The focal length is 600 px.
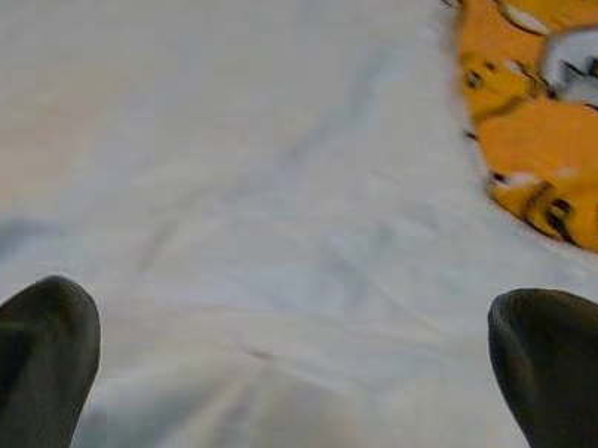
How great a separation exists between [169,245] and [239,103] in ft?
0.627

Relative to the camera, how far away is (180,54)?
1.890 feet

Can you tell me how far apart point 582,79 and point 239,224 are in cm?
28.9

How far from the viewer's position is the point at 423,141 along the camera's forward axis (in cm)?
41.5

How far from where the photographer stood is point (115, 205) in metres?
0.357

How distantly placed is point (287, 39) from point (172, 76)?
0.424 feet

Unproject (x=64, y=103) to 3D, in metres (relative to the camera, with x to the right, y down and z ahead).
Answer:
(-0.195, -0.100, 0.489)

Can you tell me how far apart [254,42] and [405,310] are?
15.57 inches

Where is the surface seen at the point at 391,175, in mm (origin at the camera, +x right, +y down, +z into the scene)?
(56, -29, 379)

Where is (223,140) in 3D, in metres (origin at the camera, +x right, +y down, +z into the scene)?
(-0.055, -0.059, 0.427)

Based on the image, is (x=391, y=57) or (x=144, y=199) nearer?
(x=144, y=199)

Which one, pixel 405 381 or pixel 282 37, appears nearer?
pixel 405 381

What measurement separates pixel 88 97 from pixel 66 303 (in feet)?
1.468

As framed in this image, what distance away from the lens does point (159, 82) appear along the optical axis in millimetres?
519

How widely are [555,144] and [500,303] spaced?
306 mm

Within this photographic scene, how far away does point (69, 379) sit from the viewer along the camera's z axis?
8.4cm

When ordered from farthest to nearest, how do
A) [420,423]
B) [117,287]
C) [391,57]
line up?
[391,57], [117,287], [420,423]

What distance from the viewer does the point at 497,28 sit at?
1.808ft

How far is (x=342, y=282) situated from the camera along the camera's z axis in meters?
0.294

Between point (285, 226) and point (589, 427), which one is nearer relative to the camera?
point (589, 427)

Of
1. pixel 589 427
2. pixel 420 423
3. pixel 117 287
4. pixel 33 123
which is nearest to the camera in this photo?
pixel 589 427

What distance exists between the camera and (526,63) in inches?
19.24

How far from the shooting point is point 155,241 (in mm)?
325
